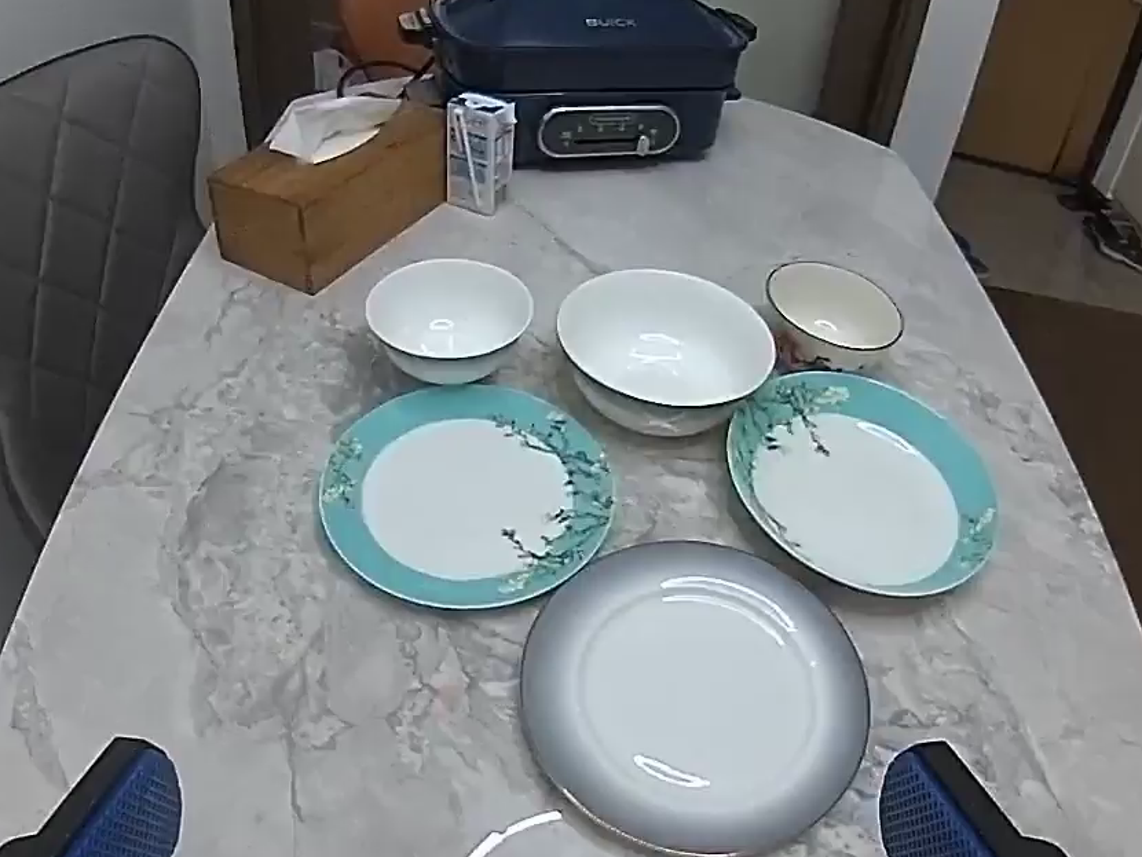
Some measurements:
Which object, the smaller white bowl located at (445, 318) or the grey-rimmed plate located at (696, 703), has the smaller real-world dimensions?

smaller white bowl

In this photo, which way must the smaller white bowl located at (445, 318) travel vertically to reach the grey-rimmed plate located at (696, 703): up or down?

down

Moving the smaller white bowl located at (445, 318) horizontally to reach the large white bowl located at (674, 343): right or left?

right

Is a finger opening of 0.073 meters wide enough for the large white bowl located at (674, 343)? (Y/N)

N

